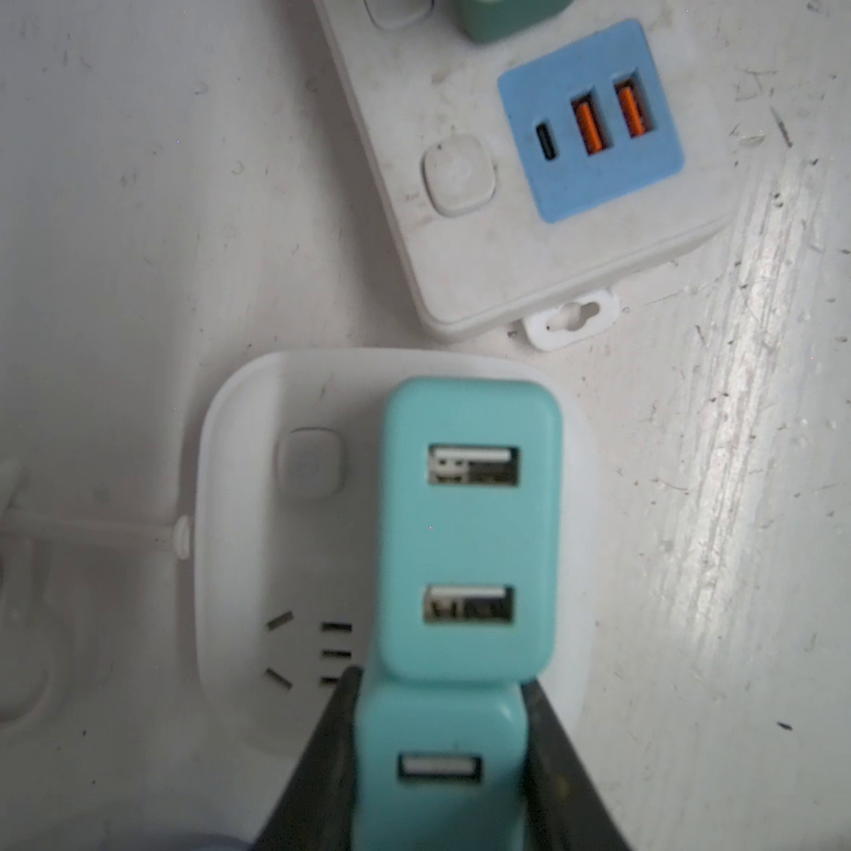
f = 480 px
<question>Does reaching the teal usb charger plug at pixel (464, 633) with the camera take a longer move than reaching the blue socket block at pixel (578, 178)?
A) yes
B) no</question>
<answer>B) no</answer>
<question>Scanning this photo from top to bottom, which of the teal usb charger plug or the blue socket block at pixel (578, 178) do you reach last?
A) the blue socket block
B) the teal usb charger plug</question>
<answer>B) the teal usb charger plug</answer>
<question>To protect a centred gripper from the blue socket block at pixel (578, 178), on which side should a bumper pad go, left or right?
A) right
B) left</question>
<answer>A) right</answer>
